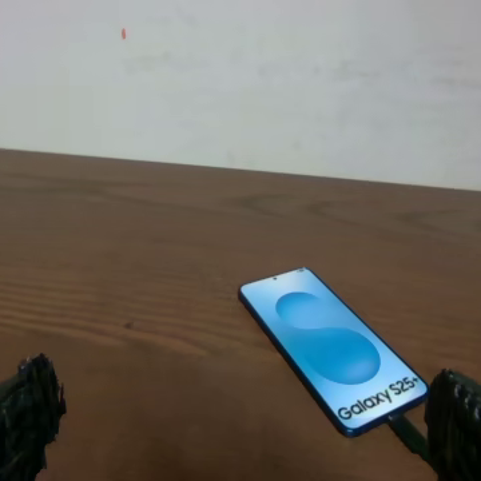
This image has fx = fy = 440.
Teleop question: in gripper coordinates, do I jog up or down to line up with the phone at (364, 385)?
down
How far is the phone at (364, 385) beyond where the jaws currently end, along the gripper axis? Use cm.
15.2
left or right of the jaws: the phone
right
